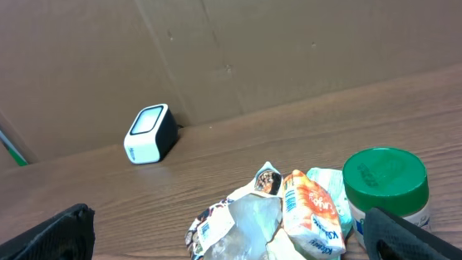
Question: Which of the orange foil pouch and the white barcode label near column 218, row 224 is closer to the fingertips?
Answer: orange foil pouch

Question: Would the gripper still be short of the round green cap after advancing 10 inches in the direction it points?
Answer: no

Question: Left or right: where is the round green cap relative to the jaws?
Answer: right

